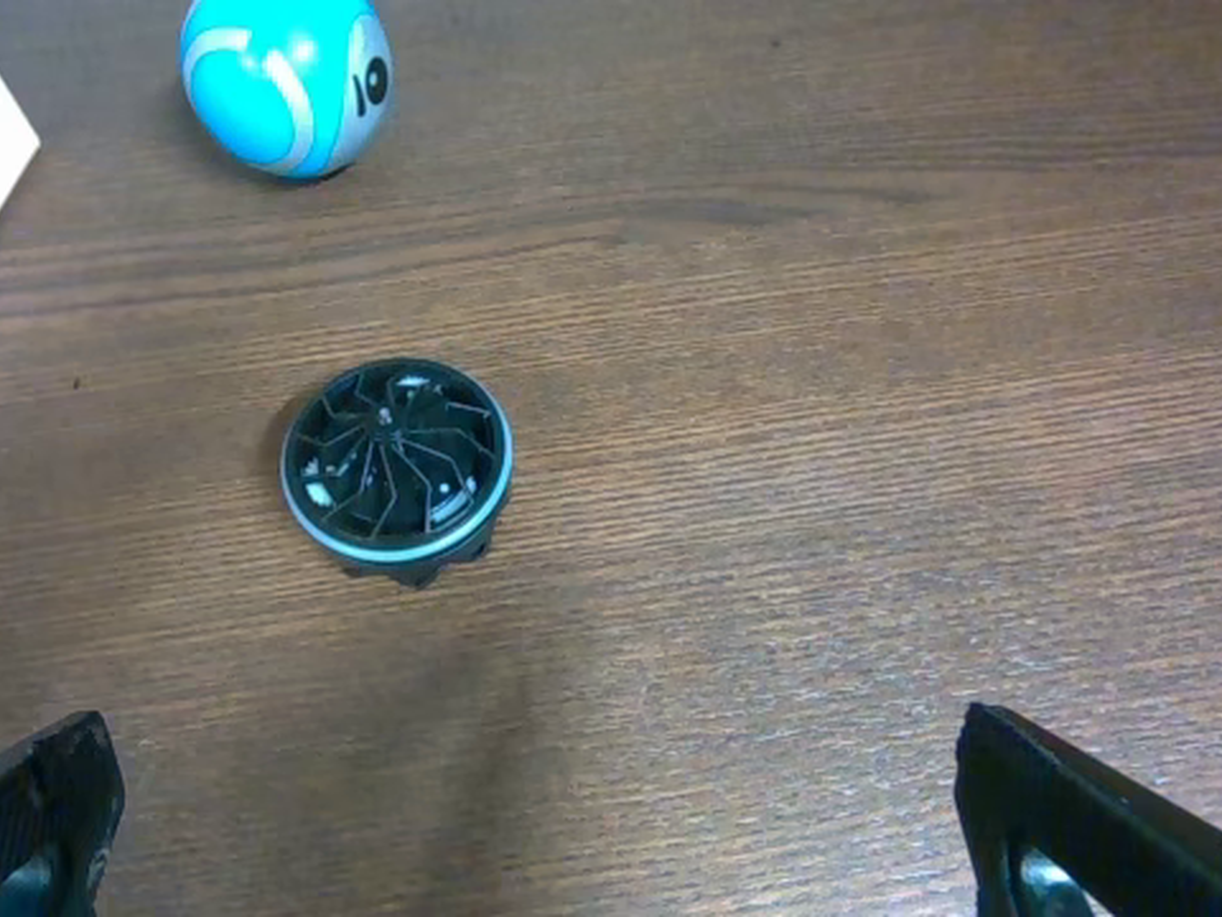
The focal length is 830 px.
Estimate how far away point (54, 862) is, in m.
0.09
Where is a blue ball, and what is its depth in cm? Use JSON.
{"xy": [286, 59], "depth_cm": 21.9}
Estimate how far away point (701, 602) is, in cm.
19.2
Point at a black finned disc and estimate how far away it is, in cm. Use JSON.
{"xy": [395, 469], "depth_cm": 18.5}
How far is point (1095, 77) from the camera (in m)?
0.28
